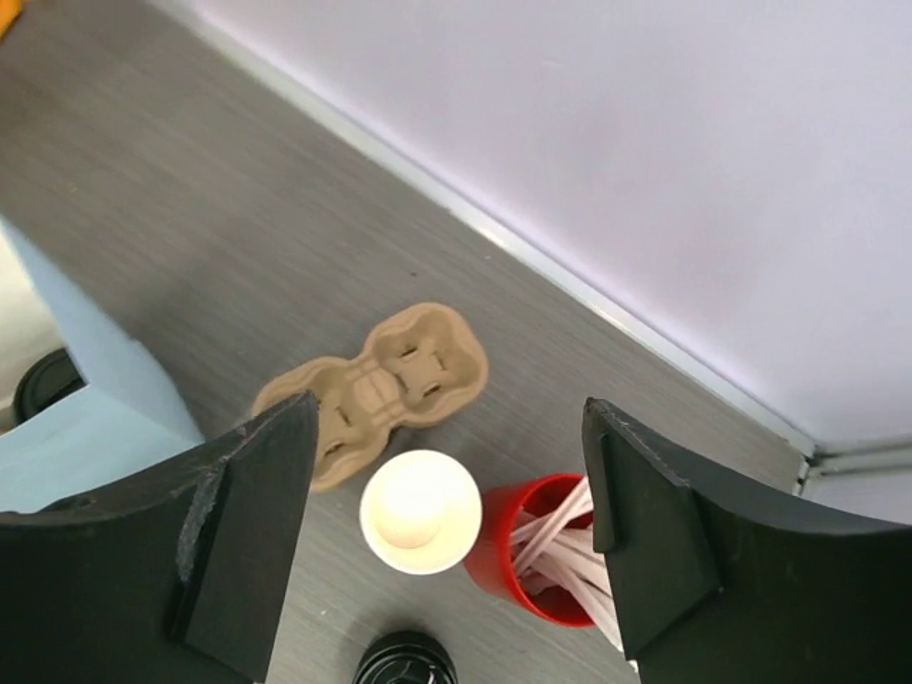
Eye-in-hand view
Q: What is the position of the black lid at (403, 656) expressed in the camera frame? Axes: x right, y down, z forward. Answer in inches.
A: -1.7, 9.8, 17.2
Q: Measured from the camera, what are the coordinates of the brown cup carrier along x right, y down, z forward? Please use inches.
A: -1.5, 1.2, 21.9
